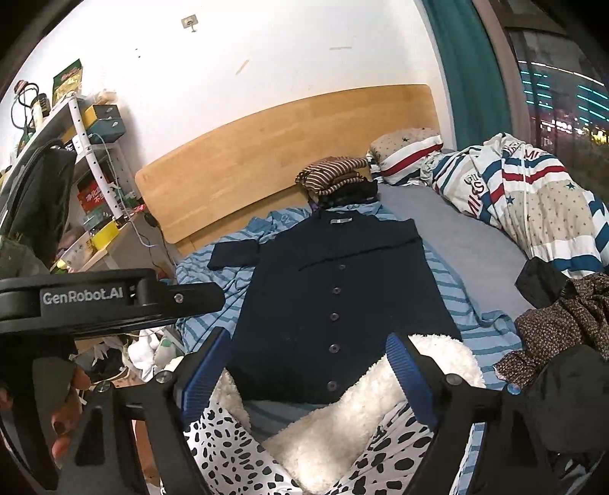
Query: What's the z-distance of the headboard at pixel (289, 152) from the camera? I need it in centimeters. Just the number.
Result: 86.6
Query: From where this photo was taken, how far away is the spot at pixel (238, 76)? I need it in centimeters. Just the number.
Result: 68.1
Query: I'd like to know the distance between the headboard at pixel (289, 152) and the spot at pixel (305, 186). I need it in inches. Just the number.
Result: 6.6
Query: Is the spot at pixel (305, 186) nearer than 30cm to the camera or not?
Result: Nope
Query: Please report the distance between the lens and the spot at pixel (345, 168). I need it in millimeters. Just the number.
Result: 781
